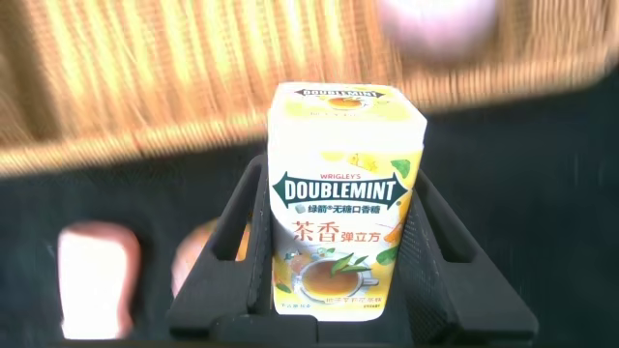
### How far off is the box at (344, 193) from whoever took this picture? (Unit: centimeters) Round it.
around 8 cm

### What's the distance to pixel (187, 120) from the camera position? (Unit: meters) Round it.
around 0.24 m

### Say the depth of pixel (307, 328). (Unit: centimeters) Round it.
around 6 cm

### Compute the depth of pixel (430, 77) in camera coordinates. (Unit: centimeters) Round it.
around 22 cm

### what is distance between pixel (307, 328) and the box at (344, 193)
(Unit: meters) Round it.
around 0.04 m

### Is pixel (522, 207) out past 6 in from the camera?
yes

